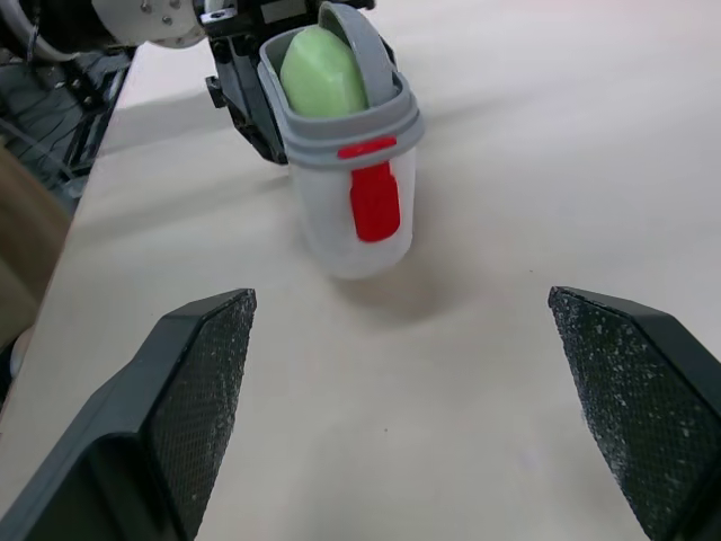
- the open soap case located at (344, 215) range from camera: 6.5 inches
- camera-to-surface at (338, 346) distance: 7.4 inches
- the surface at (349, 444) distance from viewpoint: 6.0 inches
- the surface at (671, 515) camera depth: 2.5 inches
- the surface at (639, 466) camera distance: 2.8 inches
